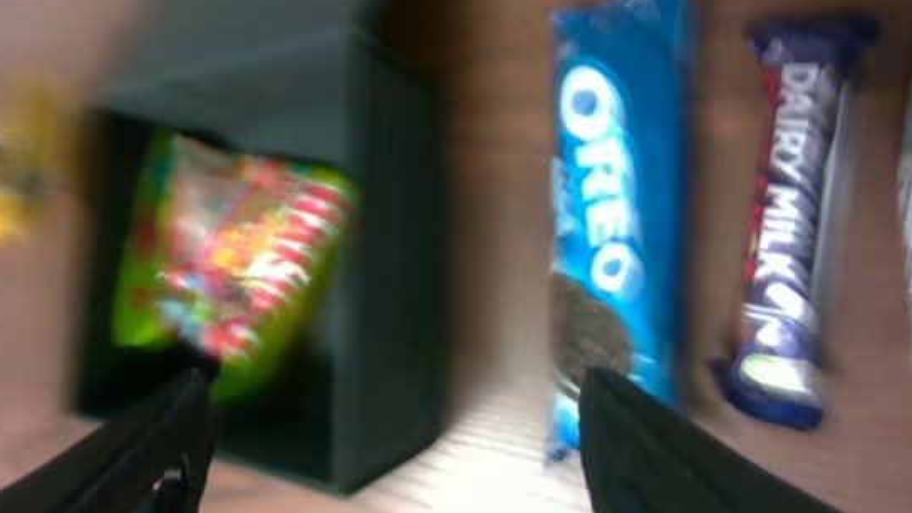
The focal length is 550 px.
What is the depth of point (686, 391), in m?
0.211
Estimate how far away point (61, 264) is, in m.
0.454
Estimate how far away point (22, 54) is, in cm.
52.7
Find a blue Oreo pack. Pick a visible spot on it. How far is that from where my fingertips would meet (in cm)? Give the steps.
Where the fingertips would meet: pixel (386, 412), depth ~ 9.5 cm
Blue Oreo pack: pixel (624, 39), depth ~ 20.0 cm
Forward = object depth - fingertip depth = 20.0 - 9.5 = 10.5 cm
Right of the fingertips ~ 8.8 cm
Down from the fingertips ~ -9.9 cm
Distance = sqrt(forward**2 + right**2 + down**2) = sqrt(10.5**2 + 8.8**2 + (-9.9)**2) = 16.9 cm
